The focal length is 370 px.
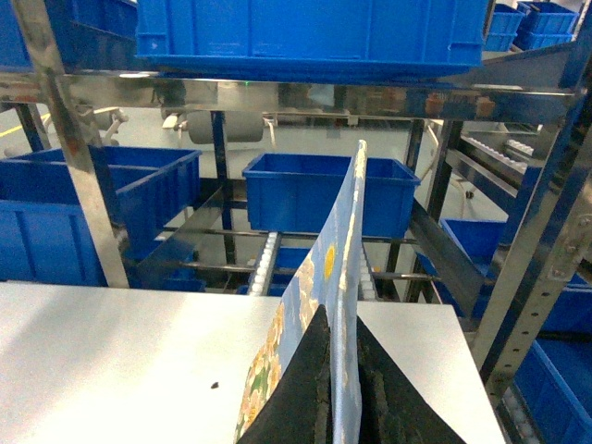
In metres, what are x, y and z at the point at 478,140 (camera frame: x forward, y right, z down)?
(1.222, 0.582, -0.304)

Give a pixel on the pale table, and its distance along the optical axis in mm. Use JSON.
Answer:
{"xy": [119, 351], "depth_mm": 526}

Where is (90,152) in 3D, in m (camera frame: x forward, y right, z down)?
(0.504, -0.290, -0.109)

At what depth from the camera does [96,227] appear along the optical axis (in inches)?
22.37

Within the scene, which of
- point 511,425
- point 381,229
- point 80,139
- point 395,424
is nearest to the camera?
point 395,424

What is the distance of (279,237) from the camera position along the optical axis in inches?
41.05

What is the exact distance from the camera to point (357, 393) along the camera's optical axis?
74mm

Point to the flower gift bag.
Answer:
[337,251]

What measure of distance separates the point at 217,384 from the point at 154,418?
0.081m

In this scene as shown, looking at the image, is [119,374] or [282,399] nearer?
[282,399]

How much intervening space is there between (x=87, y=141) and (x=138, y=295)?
10.14 inches

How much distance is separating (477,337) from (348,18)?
57.8 centimetres

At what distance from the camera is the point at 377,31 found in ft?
1.363

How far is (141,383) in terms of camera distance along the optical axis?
19.04 inches

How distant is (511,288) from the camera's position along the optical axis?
0.623m

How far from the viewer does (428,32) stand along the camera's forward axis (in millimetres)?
419

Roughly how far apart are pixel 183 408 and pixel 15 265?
19.55 inches

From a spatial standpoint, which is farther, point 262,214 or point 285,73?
point 262,214

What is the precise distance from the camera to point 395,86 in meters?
0.440
